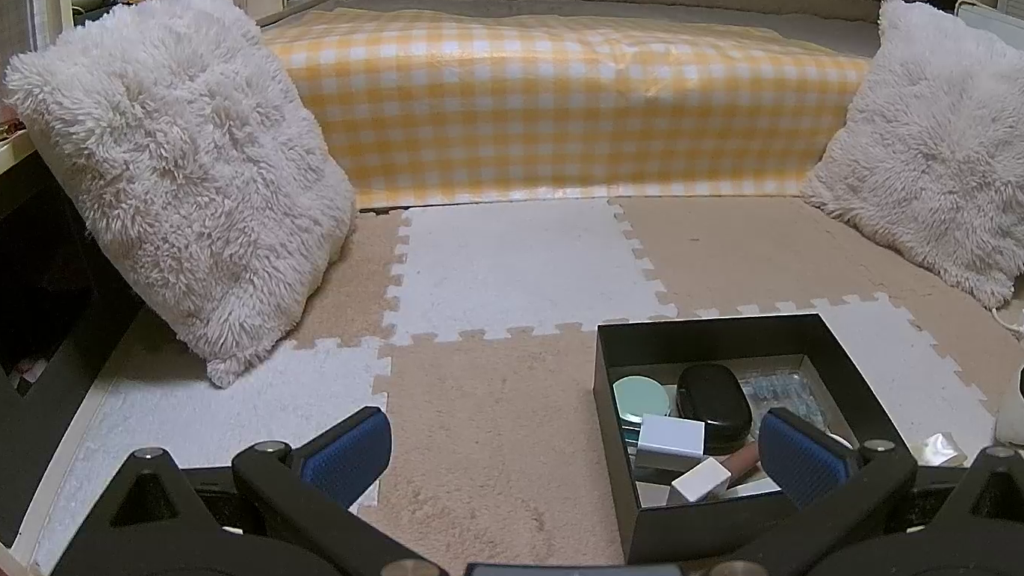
Operator: With respect to the fluffy cushion near (947,160), what is the relative position of the small white rectangular block near (669,443) along the camera's left/right, up/down and forward/back axes?
1. right 42.5 centimeters / up 27.1 centimeters / back 23.1 centimeters 2. right 42.5 centimeters / down 27.1 centimeters / back 23.1 centimeters 3. left 42.5 centimeters / down 27.1 centimeters / back 23.1 centimeters 4. left 42.5 centimeters / up 27.1 centimeters / back 23.1 centimeters
Robot: 3. left 42.5 centimeters / down 27.1 centimeters / back 23.1 centimeters
Operator: Can you tell me if the small white rectangular block near (669,443) is narrow enough for a gripper that opens to 3 centimeters?
1. No 2. Yes
Robot: 1. No
